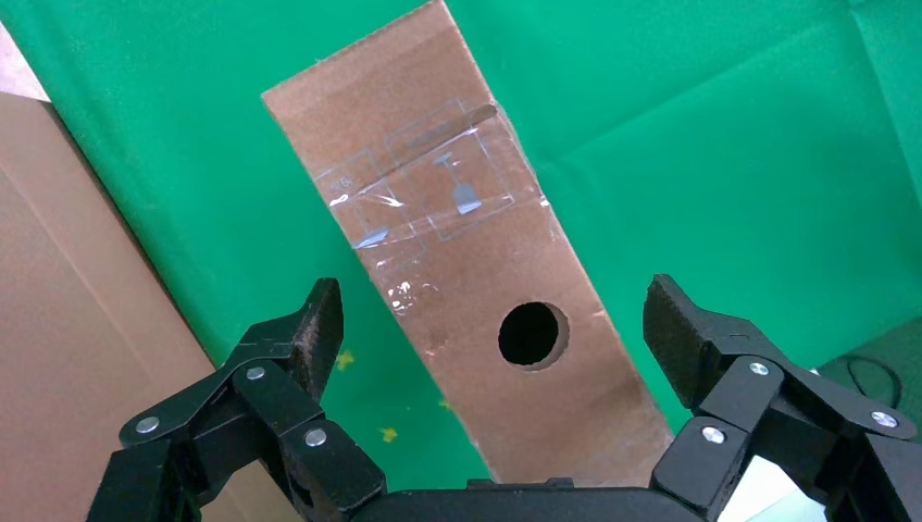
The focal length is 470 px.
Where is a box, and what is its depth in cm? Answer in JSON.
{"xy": [388, 114], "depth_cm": 12.6}
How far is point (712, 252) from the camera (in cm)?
39.1
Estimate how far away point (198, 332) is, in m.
0.36
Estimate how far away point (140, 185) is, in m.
0.34
